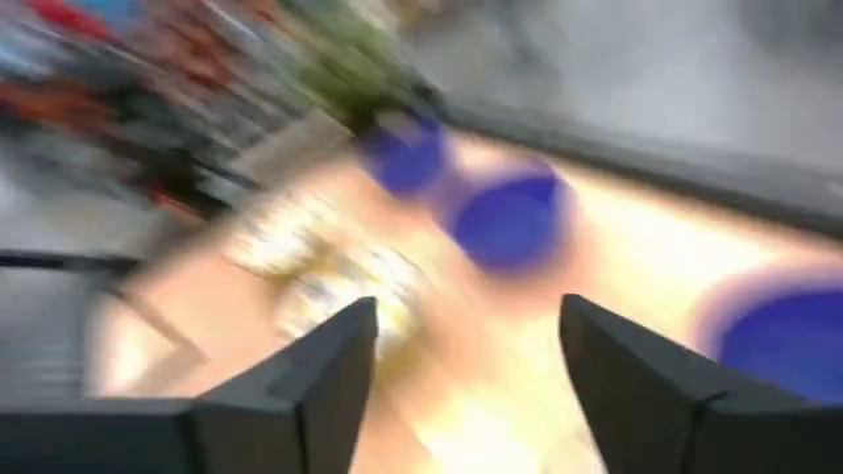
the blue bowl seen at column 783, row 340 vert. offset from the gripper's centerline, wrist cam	9.0 cm down
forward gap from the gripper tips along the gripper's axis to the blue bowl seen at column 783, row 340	11.7 cm
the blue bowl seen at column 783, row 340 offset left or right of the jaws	20.4 cm to the right
